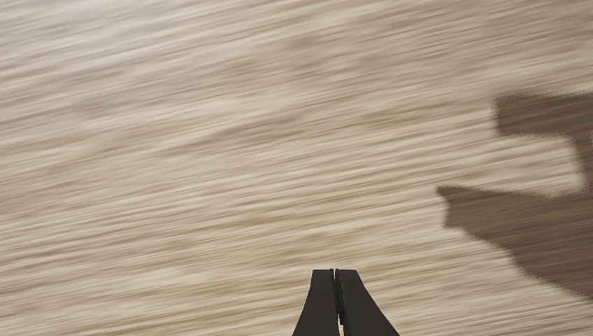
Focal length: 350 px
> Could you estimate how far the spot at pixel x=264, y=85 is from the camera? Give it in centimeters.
24.5cm.
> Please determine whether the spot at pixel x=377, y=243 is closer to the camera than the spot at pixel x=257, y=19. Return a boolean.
False
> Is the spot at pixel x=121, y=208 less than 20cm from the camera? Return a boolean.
False
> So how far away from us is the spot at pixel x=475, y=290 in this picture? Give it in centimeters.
31.4cm.
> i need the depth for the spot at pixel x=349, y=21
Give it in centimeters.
23.1cm.
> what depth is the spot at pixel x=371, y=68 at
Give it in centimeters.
24.2cm.
